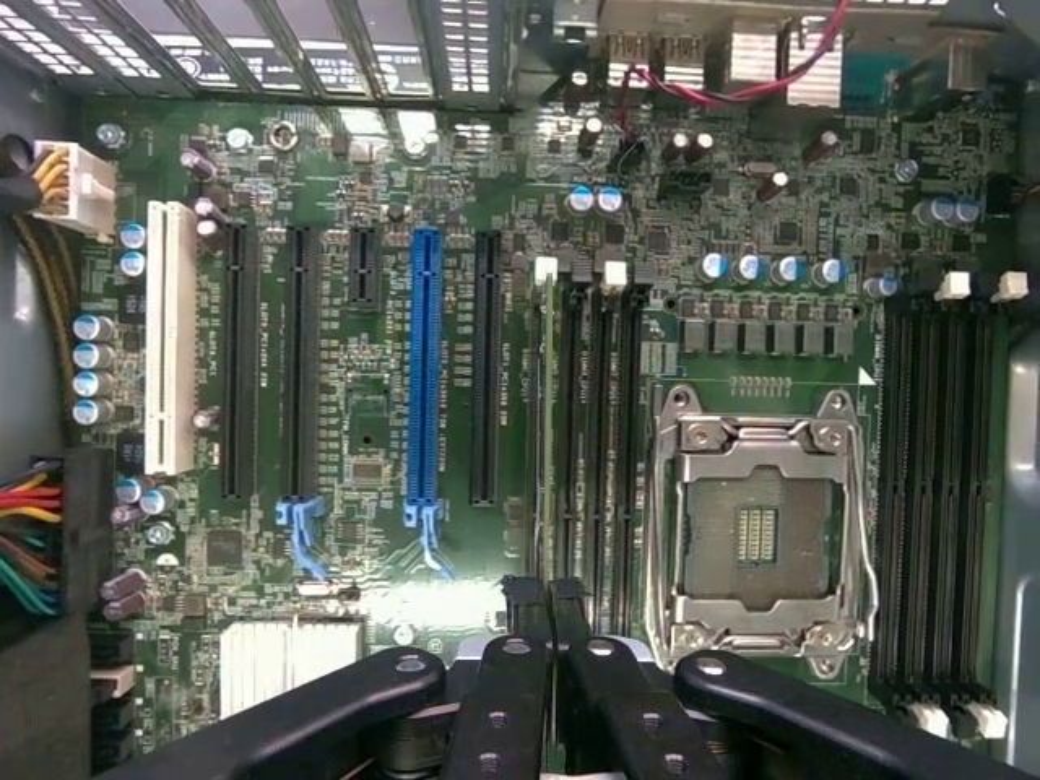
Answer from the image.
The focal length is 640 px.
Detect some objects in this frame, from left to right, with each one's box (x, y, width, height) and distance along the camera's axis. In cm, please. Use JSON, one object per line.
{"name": "blue silver capacitor", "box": [72, 314, 43, 27], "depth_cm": 20.5}
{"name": "blue silver capacitor", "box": [72, 370, 42, 28], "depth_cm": 20.5}
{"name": "green motherboard", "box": [83, 101, 933, 650], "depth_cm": 21.5}
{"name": "blue silver capacitor", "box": [119, 223, 27, 27], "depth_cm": 20.6}
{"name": "blue silver capacitor", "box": [119, 250, 27, 28], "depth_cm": 20.6}
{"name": "white PCI slot", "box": [145, 202, 52, 272], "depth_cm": 20.1}
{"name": "black PCIe slot", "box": [221, 224, 39, 273], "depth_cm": 20.5}
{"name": "black PCIe slot", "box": [281, 228, 39, 268], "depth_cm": 20.7}
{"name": "black RAM slot", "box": [348, 228, 34, 82], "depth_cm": 20.9}
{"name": "blue PCIe slot", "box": [403, 228, 45, 346], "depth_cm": 21.0}
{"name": "black PCIe slot", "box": [470, 231, 32, 274], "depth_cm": 21.1}
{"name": "black PCIe slot", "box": [554, 283, 33, 295], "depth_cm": 22.0}
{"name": "blue silver capacitor", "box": [566, 185, 29, 31], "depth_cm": 21.2}
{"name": "black PCIe slot", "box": [583, 291, 35, 339], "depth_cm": 21.7}
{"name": "black PCIe slot", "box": [611, 289, 36, 346], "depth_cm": 22.1}
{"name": "blue silver capacitor", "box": [696, 252, 32, 32], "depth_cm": 21.7}
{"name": "blue silver capacitor", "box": [731, 254, 33, 30], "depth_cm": 21.6}
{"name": "blue silver capacitor", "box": [769, 255, 35, 31], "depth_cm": 21.6}
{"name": "blue silver capacitor", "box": [913, 197, 43, 29], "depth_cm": 21.7}

